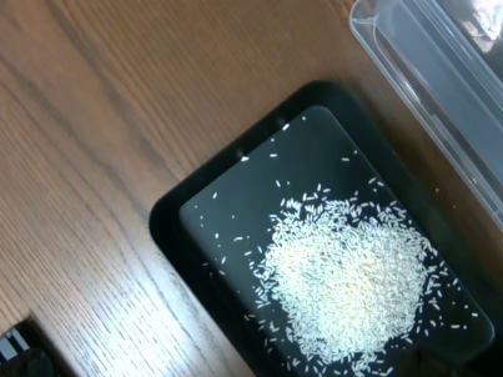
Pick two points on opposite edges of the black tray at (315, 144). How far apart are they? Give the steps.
True size: about 20.4 cm
Edges: (245, 360), (439, 212)
Size in pixels = sqrt((439 - 245)^2 + (360 - 212)^2) = 244 px
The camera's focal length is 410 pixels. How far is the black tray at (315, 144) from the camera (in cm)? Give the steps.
Depth = focal length * true size / size in pixels = 410 * 20.4 / 244 = 34.3 cm
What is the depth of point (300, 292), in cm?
35.0
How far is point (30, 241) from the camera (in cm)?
38.1
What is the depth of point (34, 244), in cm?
38.0
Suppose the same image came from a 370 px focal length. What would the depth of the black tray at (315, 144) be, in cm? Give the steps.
Depth = focal length * true size / size in pixels = 370 * 20.4 / 244 = 30.9 cm
